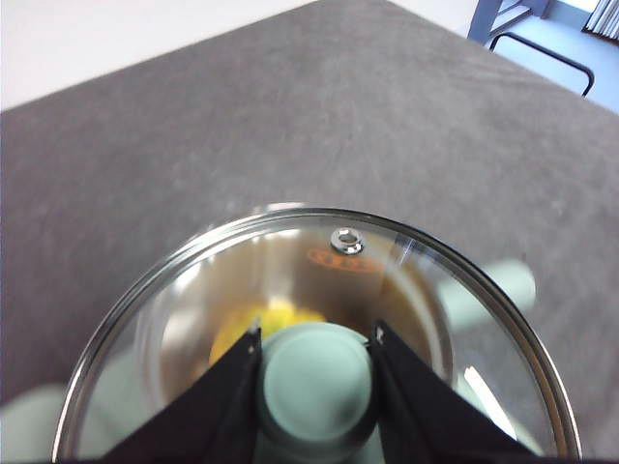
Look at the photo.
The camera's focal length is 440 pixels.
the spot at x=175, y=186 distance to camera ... 46.1 cm
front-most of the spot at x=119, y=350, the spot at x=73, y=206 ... The spot at x=119, y=350
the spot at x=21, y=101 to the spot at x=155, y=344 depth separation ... 35.8 cm
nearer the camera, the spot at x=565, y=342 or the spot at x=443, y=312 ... The spot at x=443, y=312
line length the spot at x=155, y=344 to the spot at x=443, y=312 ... 10.7 cm
